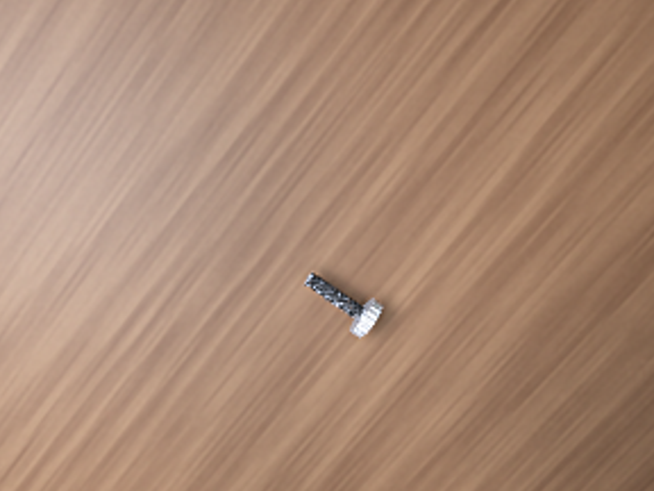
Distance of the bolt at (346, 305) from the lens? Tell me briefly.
Close to 11.9in.

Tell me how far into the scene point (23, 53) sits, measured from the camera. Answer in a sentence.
It's about 11.8in away.

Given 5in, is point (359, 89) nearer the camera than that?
No.

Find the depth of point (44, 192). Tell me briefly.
Around 12.0in.

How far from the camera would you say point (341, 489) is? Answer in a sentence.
The depth is 12.7in.

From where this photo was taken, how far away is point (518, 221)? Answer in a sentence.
Point (518, 221) sits about 12.4in away.

